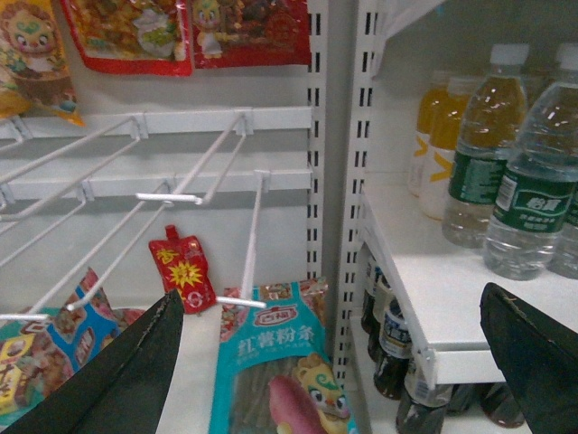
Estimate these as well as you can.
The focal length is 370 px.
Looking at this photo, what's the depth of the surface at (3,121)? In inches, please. Roughly 19.2 inches from the viewpoint.
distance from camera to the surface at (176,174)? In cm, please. The depth is 55.5 centimetres.
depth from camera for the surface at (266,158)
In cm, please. About 57.2 centimetres from the camera.
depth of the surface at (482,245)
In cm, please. I'd estimate 42.5 centimetres.
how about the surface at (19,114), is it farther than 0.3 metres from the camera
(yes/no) yes
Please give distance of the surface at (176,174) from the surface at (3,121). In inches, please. I get 9.1 inches.
